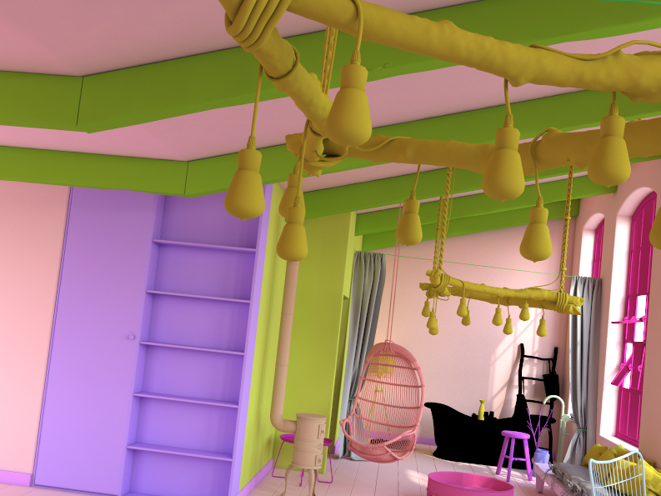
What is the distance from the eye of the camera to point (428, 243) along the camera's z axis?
12003mm

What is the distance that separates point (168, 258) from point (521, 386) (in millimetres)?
6638

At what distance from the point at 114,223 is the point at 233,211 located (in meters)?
5.30

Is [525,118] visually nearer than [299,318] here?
Yes

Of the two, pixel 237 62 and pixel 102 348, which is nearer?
pixel 237 62

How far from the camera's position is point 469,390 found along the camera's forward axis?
11.7 metres

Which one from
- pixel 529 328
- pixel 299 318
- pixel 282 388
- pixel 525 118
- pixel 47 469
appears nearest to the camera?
pixel 525 118

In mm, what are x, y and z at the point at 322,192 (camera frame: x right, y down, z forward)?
(-90, -589, 7939)

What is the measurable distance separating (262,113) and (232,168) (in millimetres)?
949

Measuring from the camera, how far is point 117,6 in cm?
331

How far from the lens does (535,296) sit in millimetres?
7179

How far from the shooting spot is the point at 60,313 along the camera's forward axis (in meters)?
6.76

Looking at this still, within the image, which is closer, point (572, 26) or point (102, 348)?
point (572, 26)

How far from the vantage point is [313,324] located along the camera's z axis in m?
8.76

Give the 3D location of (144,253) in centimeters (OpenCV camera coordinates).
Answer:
(-170, 5, 675)

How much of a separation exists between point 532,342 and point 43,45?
9.63 metres

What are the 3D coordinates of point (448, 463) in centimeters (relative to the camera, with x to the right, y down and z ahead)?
(164, 298, 1018)

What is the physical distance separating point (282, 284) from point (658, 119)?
21.0 ft

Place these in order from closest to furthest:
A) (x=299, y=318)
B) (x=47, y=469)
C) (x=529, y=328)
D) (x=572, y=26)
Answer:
(x=572, y=26) → (x=47, y=469) → (x=299, y=318) → (x=529, y=328)

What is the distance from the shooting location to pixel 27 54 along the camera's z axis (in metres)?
3.72

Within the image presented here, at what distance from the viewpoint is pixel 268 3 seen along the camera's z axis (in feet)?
5.21

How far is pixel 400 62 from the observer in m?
3.85

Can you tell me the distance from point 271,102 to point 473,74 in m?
1.37
